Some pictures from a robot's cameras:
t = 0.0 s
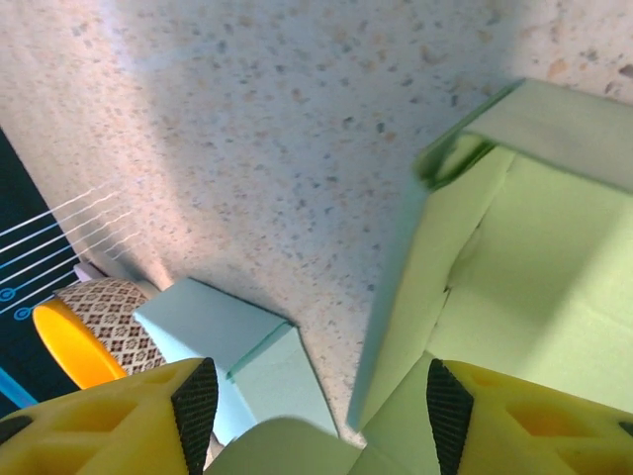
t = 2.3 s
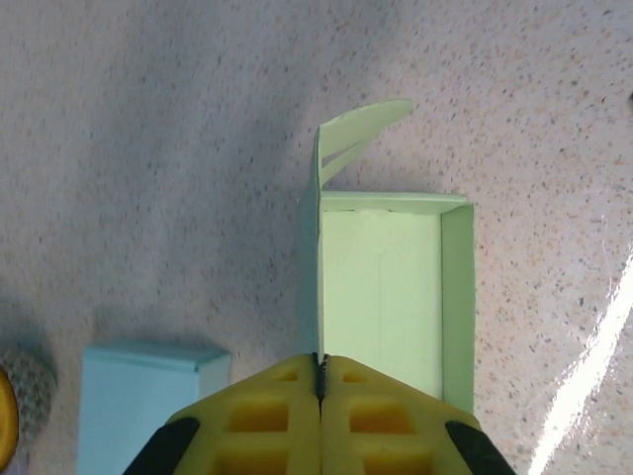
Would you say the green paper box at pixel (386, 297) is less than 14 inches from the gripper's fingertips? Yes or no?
yes

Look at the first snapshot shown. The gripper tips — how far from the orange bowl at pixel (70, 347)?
The orange bowl at pixel (70, 347) lies roughly 12.4 inches from the fingertips.

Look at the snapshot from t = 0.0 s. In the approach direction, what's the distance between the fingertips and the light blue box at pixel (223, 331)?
The forward offset of the light blue box at pixel (223, 331) from the gripper's fingertips along the tool axis is 3.6 inches.

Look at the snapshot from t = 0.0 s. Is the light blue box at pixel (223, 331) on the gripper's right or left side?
Aligning the TCP with the light blue box at pixel (223, 331) requires a shift to the left.

